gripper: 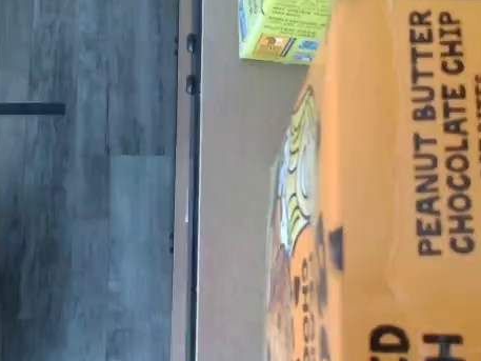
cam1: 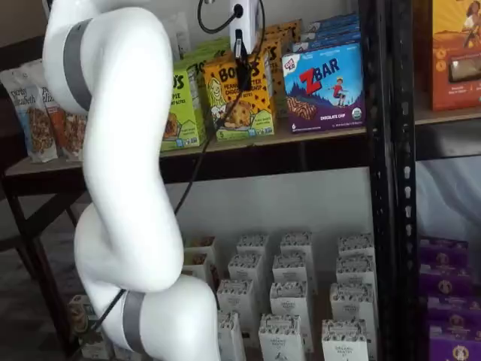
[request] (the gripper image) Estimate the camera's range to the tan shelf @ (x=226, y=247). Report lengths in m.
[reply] 0.260 meters
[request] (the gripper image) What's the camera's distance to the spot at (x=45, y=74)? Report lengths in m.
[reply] 0.999 meters
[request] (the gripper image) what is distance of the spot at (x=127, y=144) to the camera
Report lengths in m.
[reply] 0.987 meters
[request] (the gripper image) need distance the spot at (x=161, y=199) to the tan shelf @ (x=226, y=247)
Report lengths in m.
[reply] 0.723 meters
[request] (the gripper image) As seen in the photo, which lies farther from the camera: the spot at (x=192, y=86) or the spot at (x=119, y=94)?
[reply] the spot at (x=119, y=94)
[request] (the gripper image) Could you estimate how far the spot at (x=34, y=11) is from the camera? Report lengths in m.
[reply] 1.020 meters
